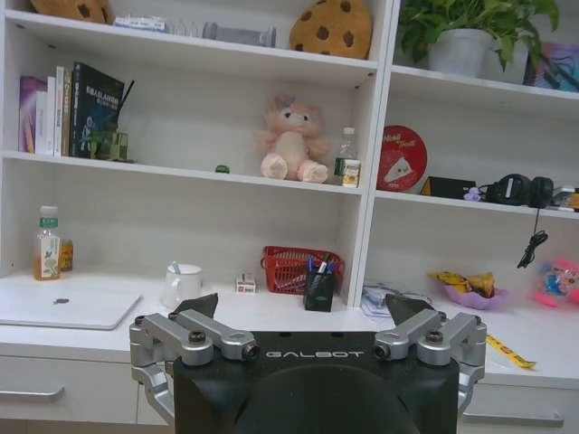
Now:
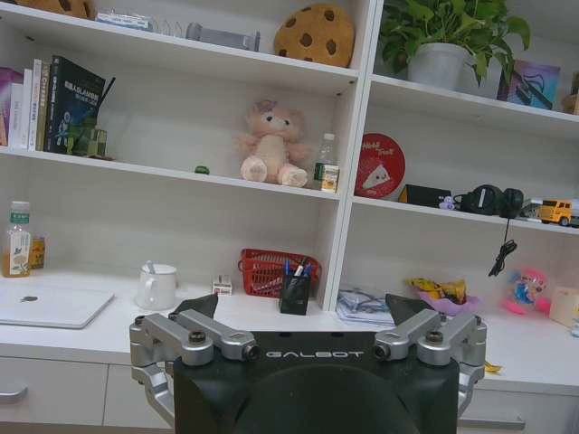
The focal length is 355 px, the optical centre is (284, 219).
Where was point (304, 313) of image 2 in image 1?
[328, 309]
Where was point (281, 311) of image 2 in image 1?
[306, 308]
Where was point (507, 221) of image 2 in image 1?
[537, 210]
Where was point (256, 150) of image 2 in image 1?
[275, 147]
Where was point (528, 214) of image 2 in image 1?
[559, 203]
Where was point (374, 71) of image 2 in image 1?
[394, 62]
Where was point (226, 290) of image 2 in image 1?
[250, 288]
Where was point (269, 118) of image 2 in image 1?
[287, 115]
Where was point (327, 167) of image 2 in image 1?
[347, 162]
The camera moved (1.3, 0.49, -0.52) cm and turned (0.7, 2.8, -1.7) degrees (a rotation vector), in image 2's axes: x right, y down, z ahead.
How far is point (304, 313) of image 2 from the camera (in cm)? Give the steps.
Same point in image 1: (328, 309)
Lens distortion: small
With the camera's turn undone = (328, 309) rotated by (-0.7, -2.8, 1.7) degrees = (308, 314)
Parallax in x = 308 - 304 = 4 px, too small to triangulate
Depth: about 97.0 cm
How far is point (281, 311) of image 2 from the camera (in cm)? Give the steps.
Same point in image 1: (306, 308)
Lens distortion: small
With the camera's turn undone = (306, 308) rotated by (-0.7, -2.8, 1.7) degrees = (286, 313)
Parallax in x = 286 - 281 = 5 px, too small to triangulate
Depth: about 96.7 cm
